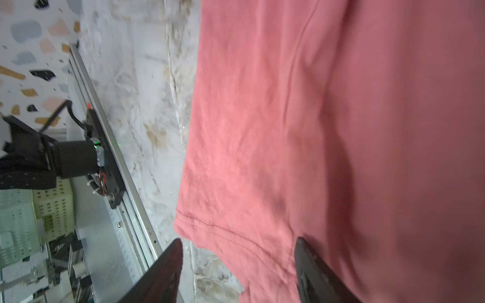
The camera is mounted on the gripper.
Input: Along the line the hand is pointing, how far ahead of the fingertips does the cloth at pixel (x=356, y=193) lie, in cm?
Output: 0.8 cm
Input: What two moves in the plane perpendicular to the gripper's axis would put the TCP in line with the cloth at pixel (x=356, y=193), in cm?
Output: 6.3 cm to the right; 2.8 cm up
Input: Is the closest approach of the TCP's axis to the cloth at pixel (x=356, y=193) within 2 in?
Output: No
